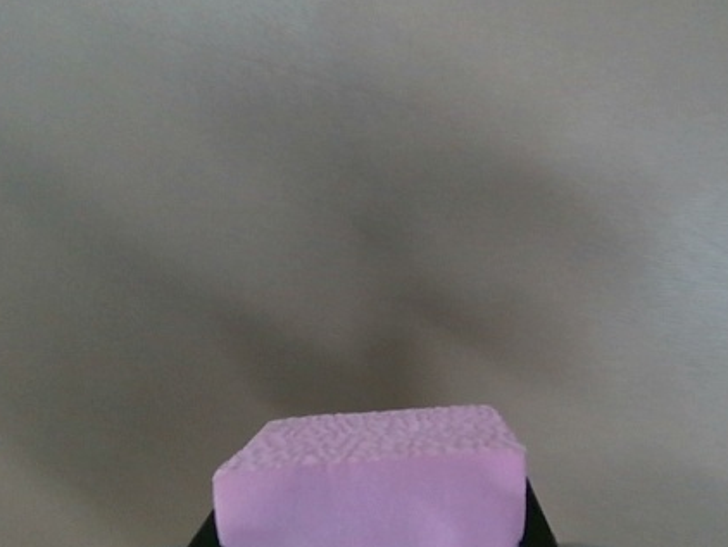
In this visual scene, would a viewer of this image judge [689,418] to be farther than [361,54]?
No

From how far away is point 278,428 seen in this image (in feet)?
0.518

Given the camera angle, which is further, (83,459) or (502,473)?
(83,459)

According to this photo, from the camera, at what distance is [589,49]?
0.849 ft

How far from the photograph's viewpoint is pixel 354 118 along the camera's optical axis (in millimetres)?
293

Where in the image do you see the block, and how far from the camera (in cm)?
(371,532), 12.1 cm

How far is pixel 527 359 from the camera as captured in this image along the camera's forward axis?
0.908ft

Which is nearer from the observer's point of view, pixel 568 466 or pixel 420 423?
pixel 420 423

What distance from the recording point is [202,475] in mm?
329

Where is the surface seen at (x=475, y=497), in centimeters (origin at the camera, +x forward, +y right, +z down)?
(11.8, 2.0, 4.0)

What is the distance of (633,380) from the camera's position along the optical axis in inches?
10.37

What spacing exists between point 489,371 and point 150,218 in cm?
17.5

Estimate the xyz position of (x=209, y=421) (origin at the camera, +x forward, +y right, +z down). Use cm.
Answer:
(32.6, -7.3, 7.0)

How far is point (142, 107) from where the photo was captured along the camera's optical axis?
325mm

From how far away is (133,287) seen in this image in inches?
13.14

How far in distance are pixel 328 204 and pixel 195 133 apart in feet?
0.241

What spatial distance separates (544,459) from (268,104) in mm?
197

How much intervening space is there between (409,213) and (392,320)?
0.047m
